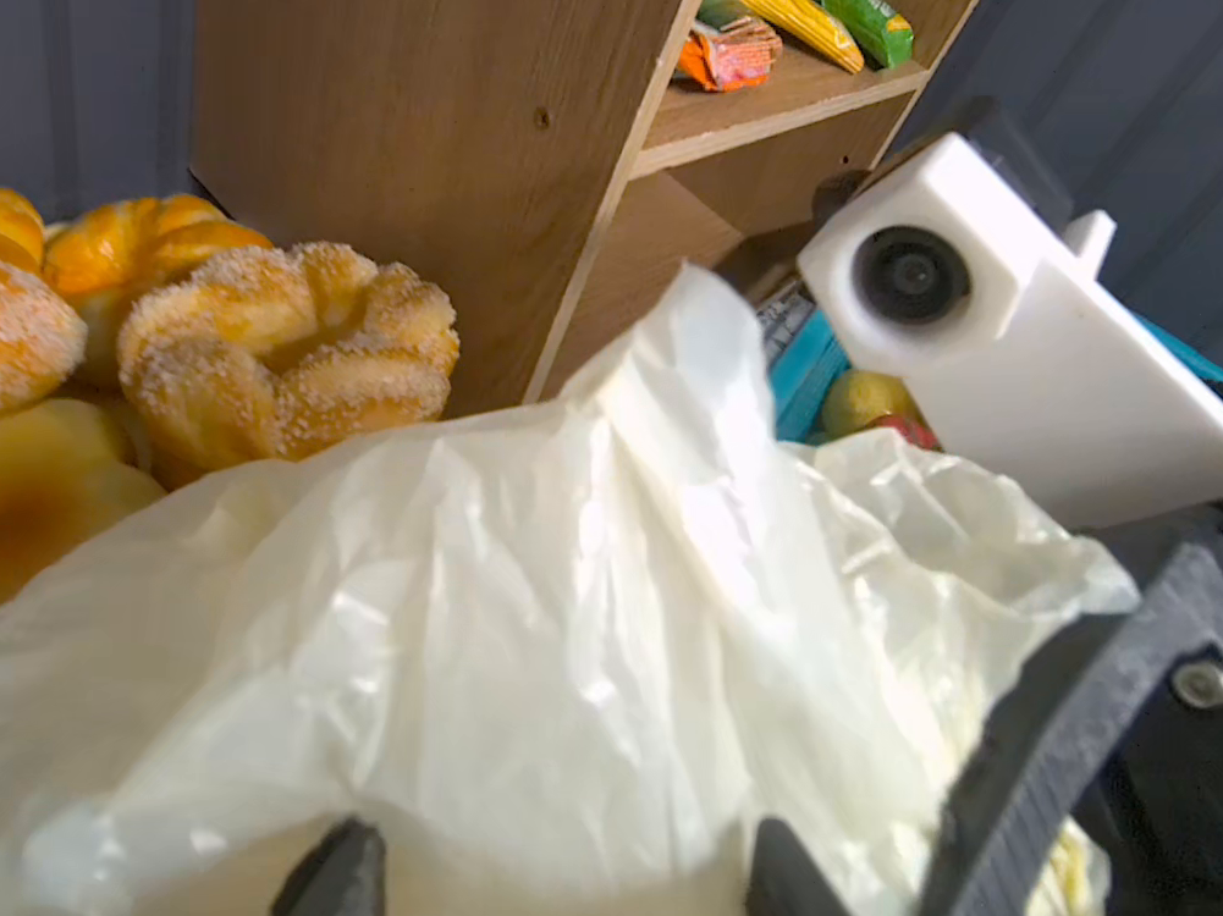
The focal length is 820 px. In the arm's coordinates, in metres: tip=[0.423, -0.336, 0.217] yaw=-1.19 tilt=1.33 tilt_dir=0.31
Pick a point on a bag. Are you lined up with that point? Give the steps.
Bag: at (580, 629)
Where the gripper would land if lowered vertically: (554, 874)
Gap right in the image ≈ -0.006 m (measured parallel to the ground, though from here the point appears right of the landing spot)
Gap up in the image ≈ 0.011 m
Image right, in the arm's axes = (cos(yaw), sin(yaw)) = (cos(-1.19), sin(-1.19)) = (0.372, -0.928)
Image up, in the arm's axes = (-sin(yaw), cos(yaw)) = (0.928, 0.372)
Move = gap right × image right + gap up × image up = -0.006 × (0.372, -0.928) + 0.011 × (0.928, 0.372) = (0.008, 0.010) m
New position = tip + move = (0.423, -0.336) + (0.008, 0.010) = (0.431, -0.326) m
Length of the move = √(0.008² + 0.010²) = 0.013 m
Lined up (within 0.02 m)? 0.013 < 0.02, so yes
